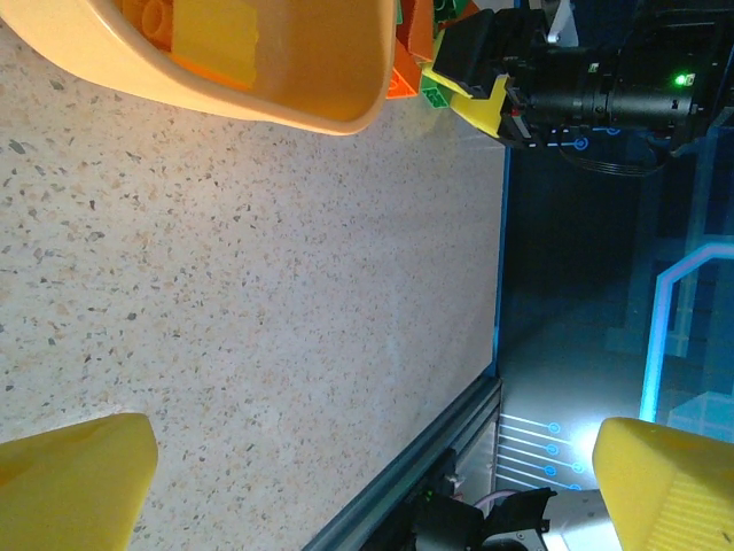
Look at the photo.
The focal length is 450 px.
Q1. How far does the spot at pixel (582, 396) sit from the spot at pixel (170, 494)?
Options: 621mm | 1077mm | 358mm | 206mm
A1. 621mm

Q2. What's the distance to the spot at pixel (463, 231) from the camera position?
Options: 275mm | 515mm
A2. 515mm

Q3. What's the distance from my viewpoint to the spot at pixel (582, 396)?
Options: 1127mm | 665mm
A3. 665mm

